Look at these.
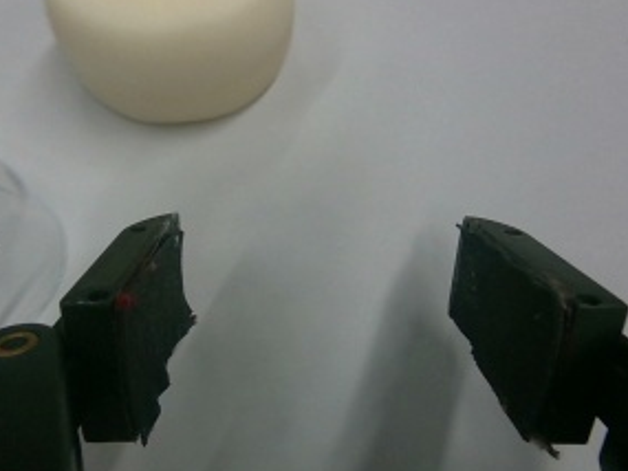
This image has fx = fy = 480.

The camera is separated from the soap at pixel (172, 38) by 0.106 m.
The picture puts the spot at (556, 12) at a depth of 0.166 m.
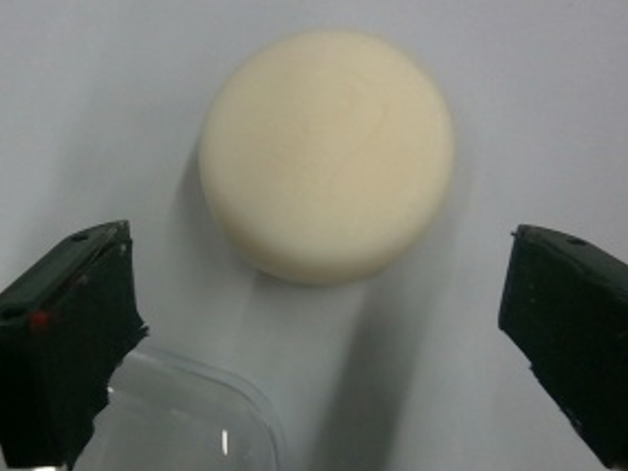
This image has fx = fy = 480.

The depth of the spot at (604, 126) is 0.158 m.
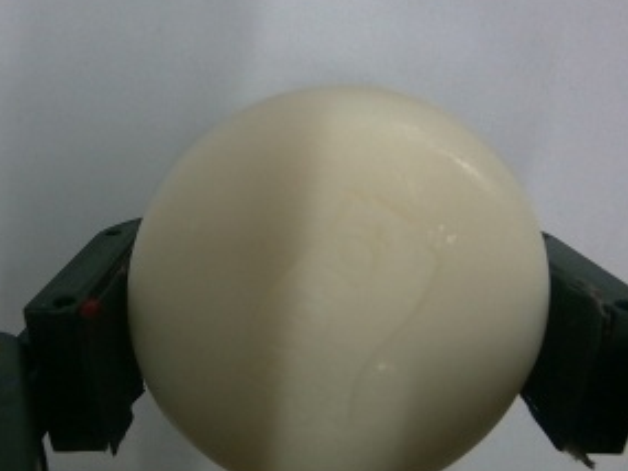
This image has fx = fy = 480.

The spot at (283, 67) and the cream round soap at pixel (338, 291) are 0.054 m apart.
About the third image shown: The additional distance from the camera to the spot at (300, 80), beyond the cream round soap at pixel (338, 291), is 0.031 m.
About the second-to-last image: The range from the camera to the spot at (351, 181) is 0.114 m.
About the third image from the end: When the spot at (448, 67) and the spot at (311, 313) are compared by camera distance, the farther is the spot at (448, 67).
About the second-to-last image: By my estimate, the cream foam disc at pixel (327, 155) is 0.115 m from the camera.
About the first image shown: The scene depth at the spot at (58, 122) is 0.138 m.
